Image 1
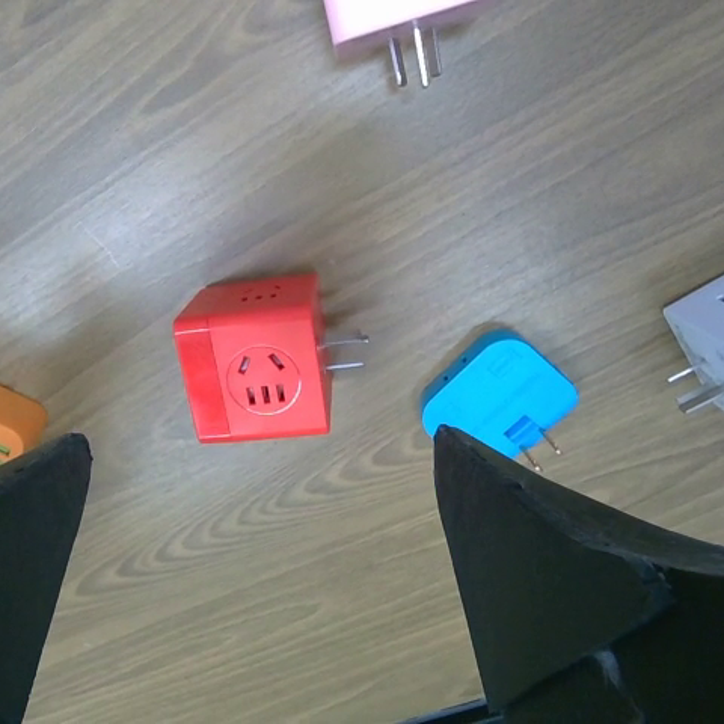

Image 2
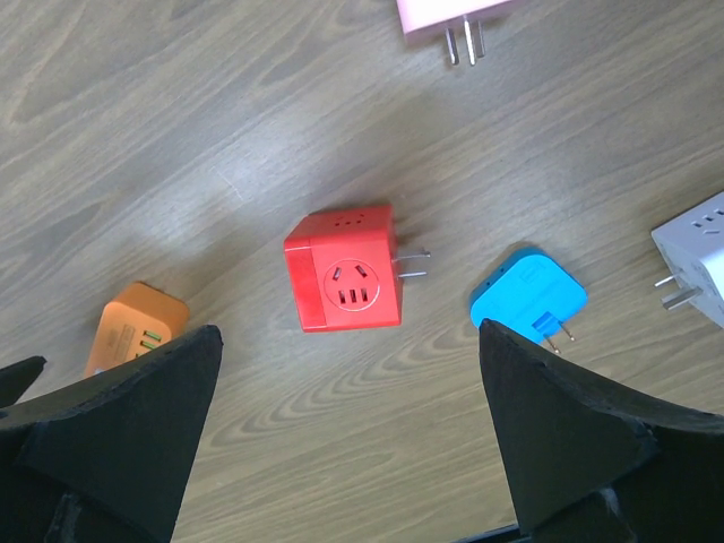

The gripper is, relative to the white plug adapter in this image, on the left.
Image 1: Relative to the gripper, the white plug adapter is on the right.
